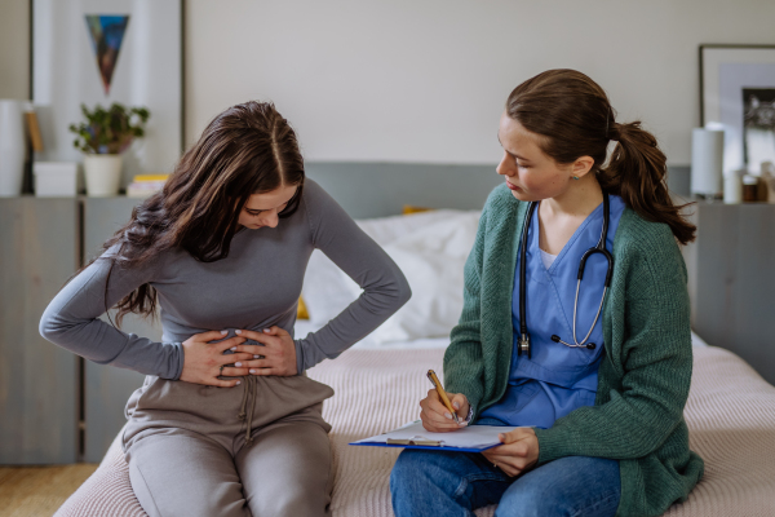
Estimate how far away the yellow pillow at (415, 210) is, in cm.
292.4
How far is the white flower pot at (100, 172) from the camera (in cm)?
270.1
